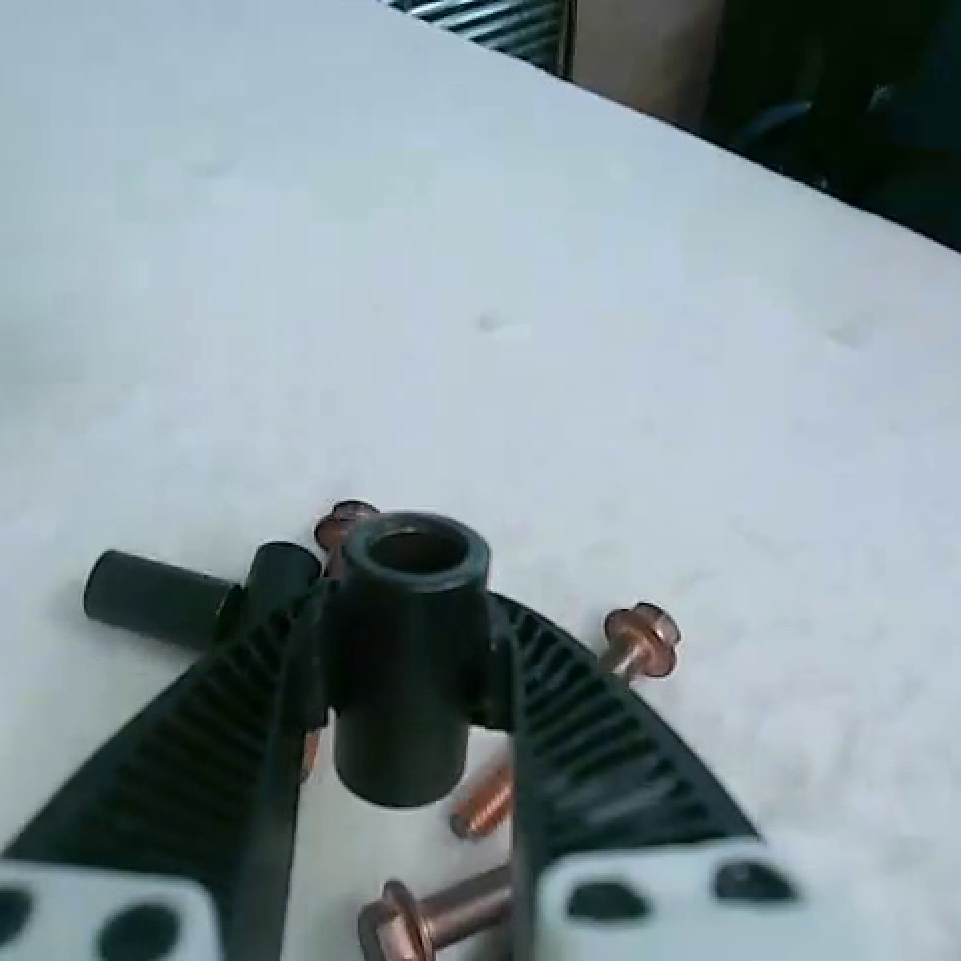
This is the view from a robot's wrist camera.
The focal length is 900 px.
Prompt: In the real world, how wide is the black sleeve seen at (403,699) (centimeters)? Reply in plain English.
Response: Width-wise, the black sleeve seen at (403,699) comes in at 2.4 centimeters.

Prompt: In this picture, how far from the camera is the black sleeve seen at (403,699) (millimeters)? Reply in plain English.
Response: The camera is separated from the black sleeve seen at (403,699) by 124 millimeters.

